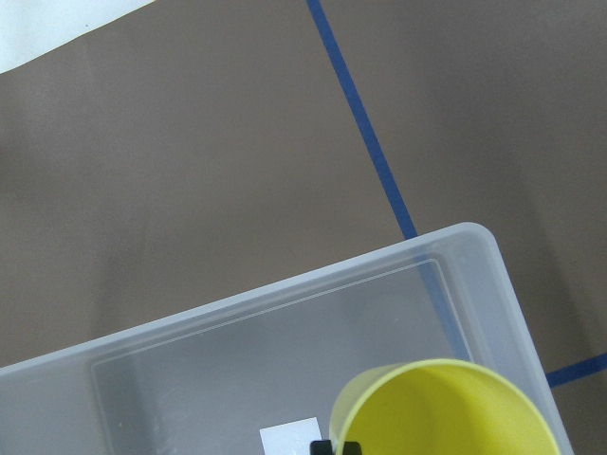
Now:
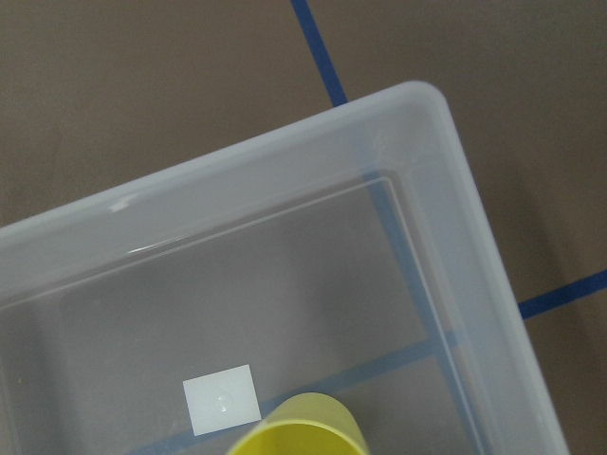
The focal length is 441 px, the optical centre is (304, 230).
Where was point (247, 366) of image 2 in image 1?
[314, 418]
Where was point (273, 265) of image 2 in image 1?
[336, 332]
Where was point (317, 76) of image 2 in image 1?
[373, 166]
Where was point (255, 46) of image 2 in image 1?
[319, 138]
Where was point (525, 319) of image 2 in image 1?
[554, 389]
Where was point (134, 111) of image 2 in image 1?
[213, 193]
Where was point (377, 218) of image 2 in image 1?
[426, 294]
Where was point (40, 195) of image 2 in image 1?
[133, 265]
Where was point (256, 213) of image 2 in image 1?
[321, 287]
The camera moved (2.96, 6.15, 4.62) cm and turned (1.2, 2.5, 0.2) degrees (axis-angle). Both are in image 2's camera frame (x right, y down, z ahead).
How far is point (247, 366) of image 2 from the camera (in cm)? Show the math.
In image 1: (314, 418)
Lens distortion: small
Without the rotation = (314, 418) rotated by (-1.2, -2.5, -0.2) degrees = (295, 429)
Shift in y = 429 − 366 = 63 px
Pixels from centre = 429 − 230 = 199 px
Depth = (focal length × move down − pixels from centre × move ahead) ÷ shift = (441 × 6.15 − 199 × 4.62) ÷ 63 = (2712.15 − 919.38) ÷ 63 = 1792.77 ÷ 63 = 28.5 cm
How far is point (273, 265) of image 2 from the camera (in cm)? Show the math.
In image 1: (336, 332)
Lens distortion: small
Without the rotation = (336, 332) rotated by (-1.2, -2.5, -0.2) degrees = (317, 341)
Shift in y = 341 − 265 = 76 px
Pixels from centre = 341 − 230 = 111 px
Depth = (focal length × move down − pixels from centre × move ahead) ÷ shift = (441 × 6.15 − 111 × 4.62) ÷ 76 = (2712.15 − 512.82) ÷ 76 = 2199.33 ÷ 76 = 28.9 cm
